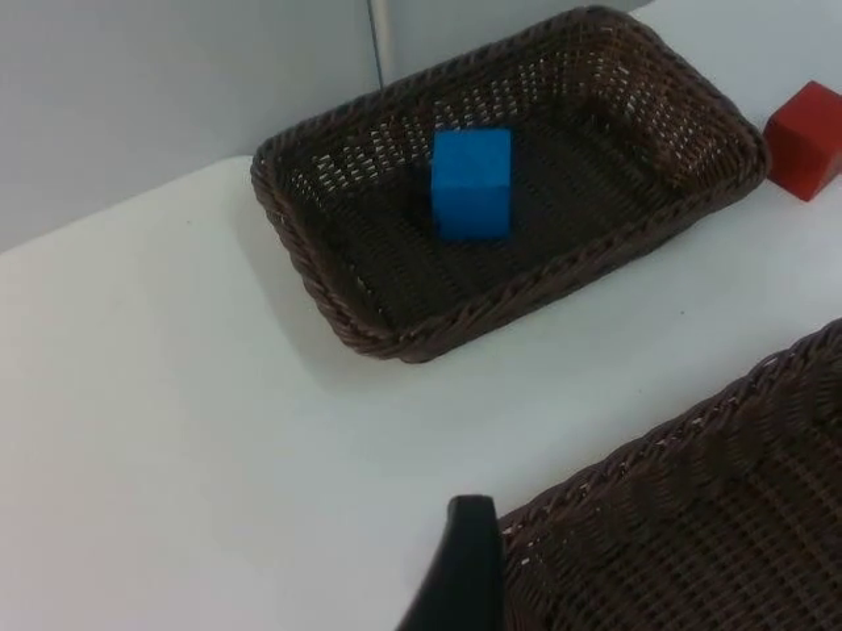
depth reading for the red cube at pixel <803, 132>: 52.9 cm
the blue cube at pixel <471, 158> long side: 6.9 cm
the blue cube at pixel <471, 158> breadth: 4.8 cm
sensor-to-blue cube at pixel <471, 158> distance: 50.7 cm
